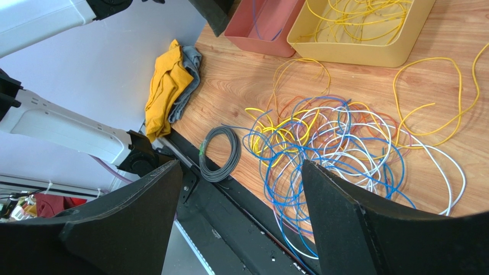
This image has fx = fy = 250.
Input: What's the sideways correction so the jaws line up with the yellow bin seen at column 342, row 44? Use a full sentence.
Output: The side-to-side move that centers the gripper on the yellow bin is 14.5 cm right.
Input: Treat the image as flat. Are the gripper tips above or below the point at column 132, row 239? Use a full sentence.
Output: In the image, the gripper tips are above the point at column 132, row 239.
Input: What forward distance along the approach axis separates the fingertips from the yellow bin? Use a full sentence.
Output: The forward distance from the fingertips along the approach axis to the yellow bin is 24.4 cm.
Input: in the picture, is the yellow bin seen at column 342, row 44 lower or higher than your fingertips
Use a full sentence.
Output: In the picture, the yellow bin seen at column 342, row 44 appears higher than the fingertips.
